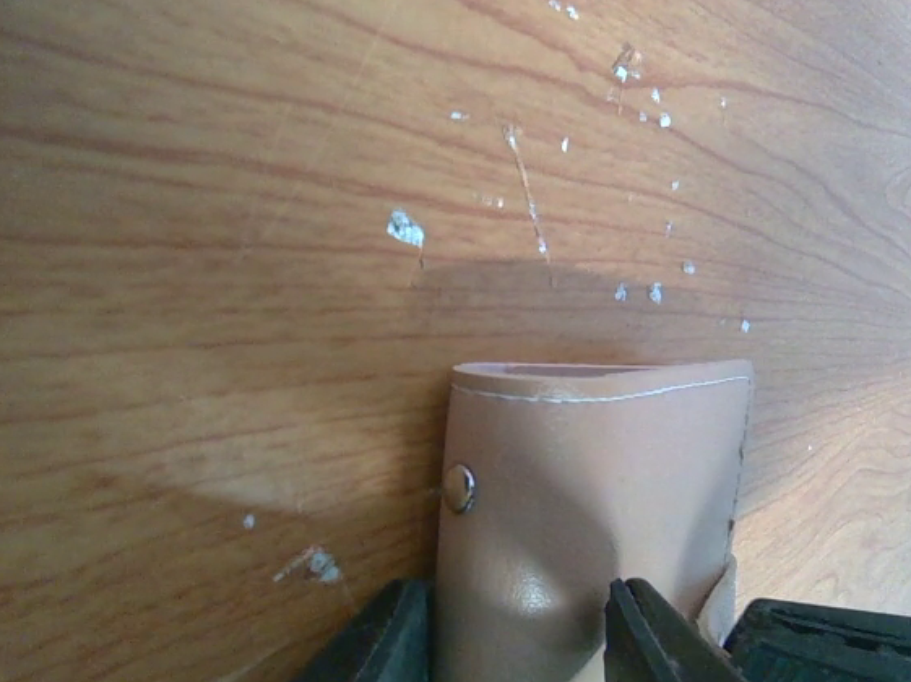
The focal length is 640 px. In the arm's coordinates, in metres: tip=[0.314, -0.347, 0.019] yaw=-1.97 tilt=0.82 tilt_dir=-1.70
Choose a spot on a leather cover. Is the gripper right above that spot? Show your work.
Leather cover: at (604, 466)
Spot straight below the gripper: (513, 619)
Offset right in the image ≈ 0.011 m
Offset up in the image ≈ 0.023 m
Image right, in the arm's axes = (cos(yaw), sin(yaw)) = (cos(-1.97), sin(-1.97)) = (-0.389, -0.921)
Image up, in the arm's axes = (-sin(yaw), cos(yaw)) = (0.921, -0.389)
Move = offset right × image right + offset up × image up = 0.011 × (-0.389, -0.921) + 0.023 × (0.921, -0.389) = (0.017, -0.019) m
Goal = tip + move = (0.314, -0.347) + (0.017, -0.019) = (0.331, -0.366) m
Length of the move = √(0.017² + (-0.019)²) = 0.025 m
Lined up (within 0.02 m)? 0.025 ≥ 0.02, so no
